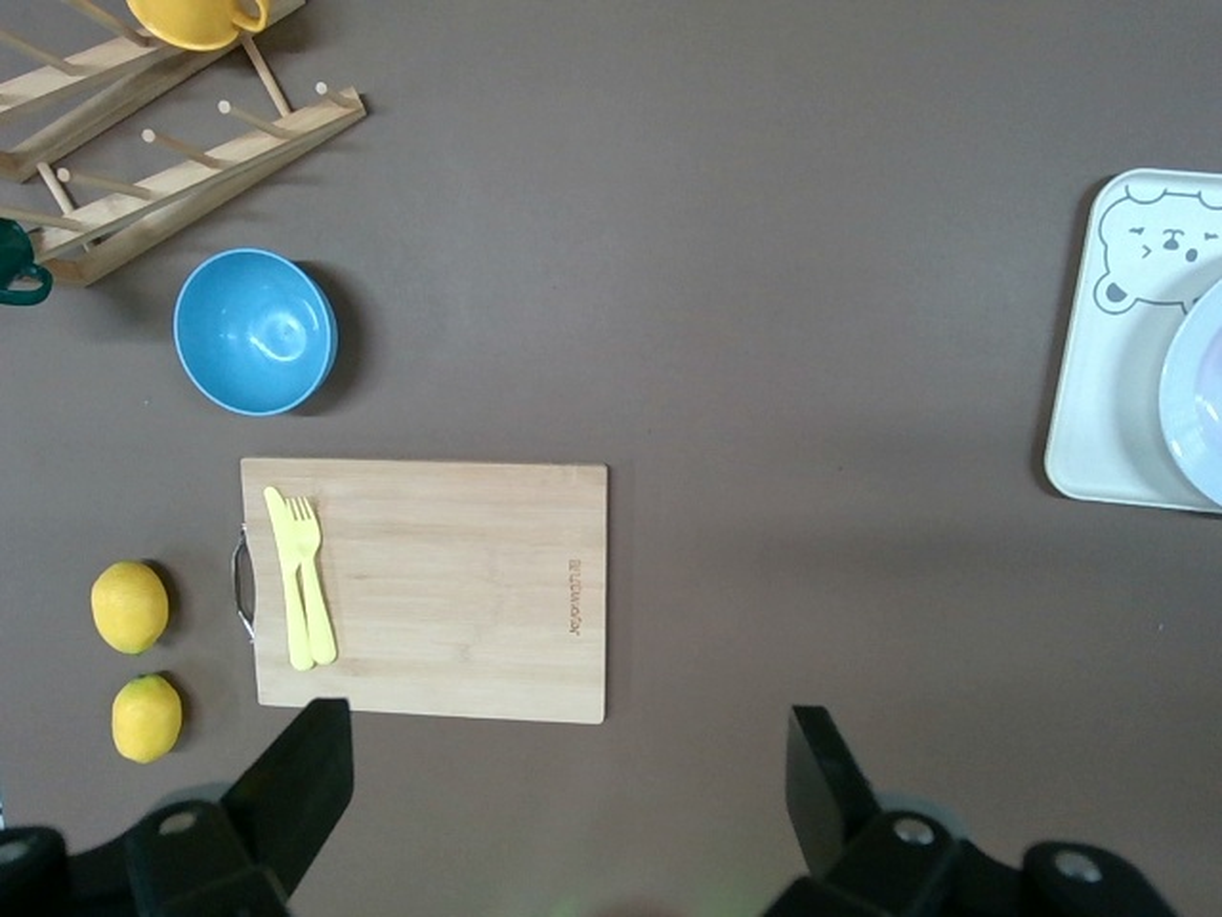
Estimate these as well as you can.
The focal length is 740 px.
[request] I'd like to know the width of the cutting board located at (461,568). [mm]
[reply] 324 mm
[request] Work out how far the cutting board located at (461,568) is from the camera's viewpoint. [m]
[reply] 0.663 m
